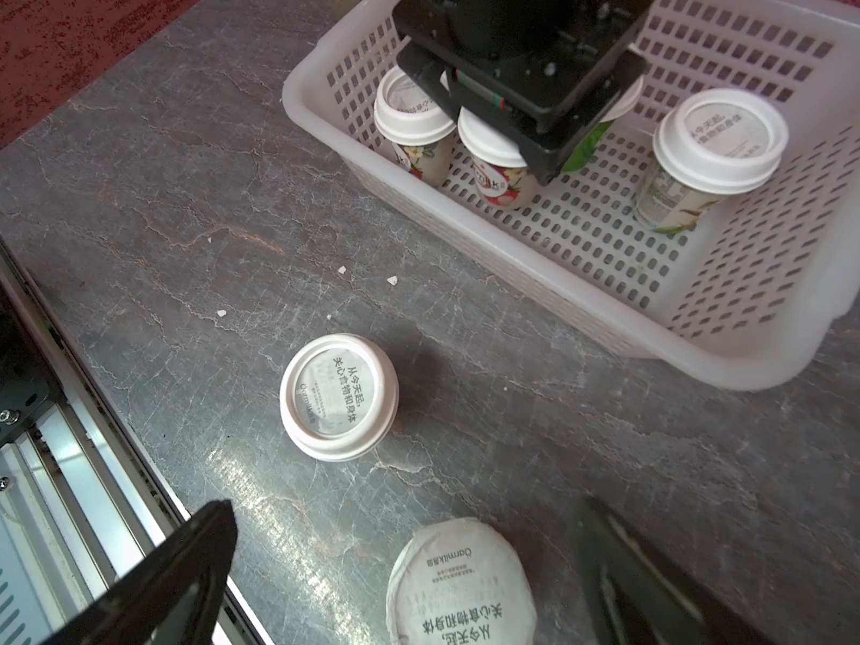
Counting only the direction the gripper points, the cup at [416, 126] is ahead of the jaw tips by 0.245 m.
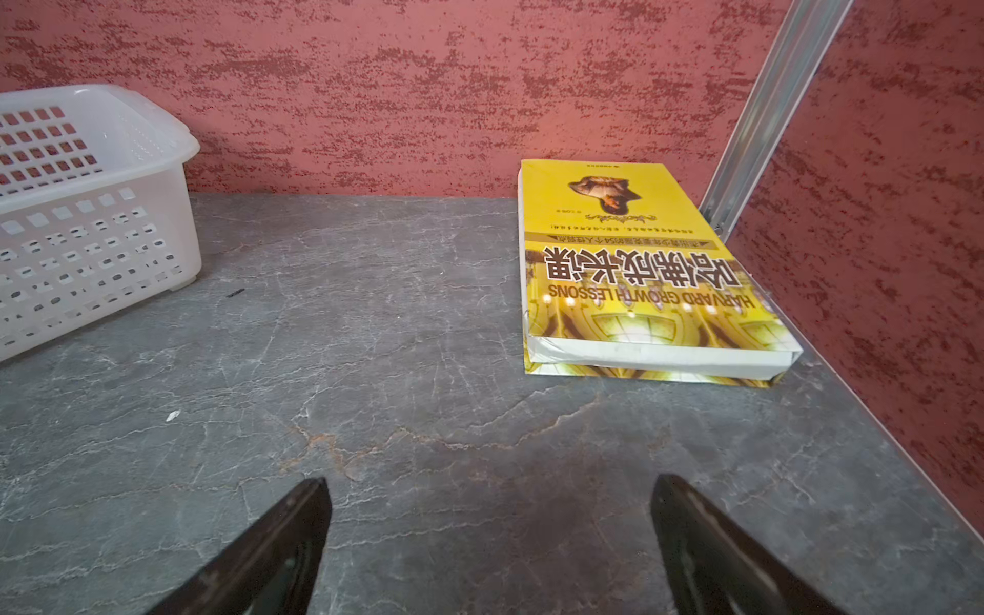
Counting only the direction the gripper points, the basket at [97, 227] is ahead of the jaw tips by 0.153 m.
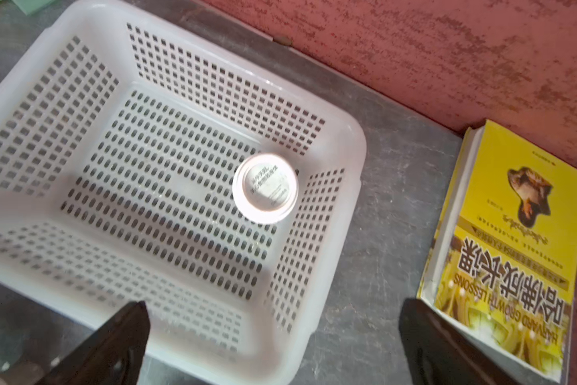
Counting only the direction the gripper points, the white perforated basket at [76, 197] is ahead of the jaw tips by 0.216 m.
